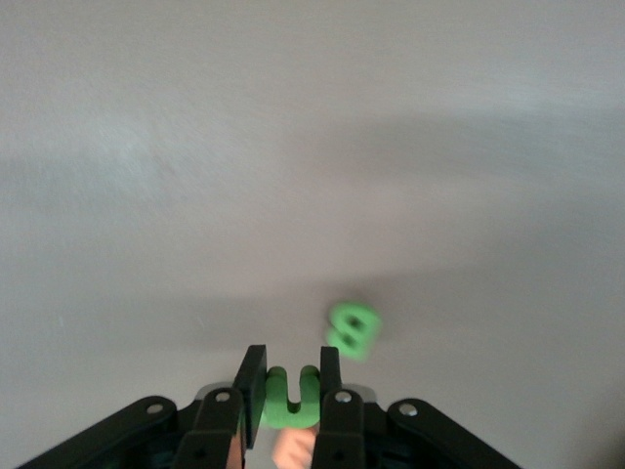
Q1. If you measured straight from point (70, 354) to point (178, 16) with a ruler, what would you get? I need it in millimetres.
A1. I'd say 209 mm.

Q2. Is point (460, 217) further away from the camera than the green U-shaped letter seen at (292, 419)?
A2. yes

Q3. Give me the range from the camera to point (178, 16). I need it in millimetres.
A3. Depth: 192 mm.

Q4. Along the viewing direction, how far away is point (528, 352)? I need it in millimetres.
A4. I'd say 228 mm.

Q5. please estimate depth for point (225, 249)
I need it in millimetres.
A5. Roughly 219 mm from the viewpoint.

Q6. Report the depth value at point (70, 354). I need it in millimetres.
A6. I'd estimate 236 mm.

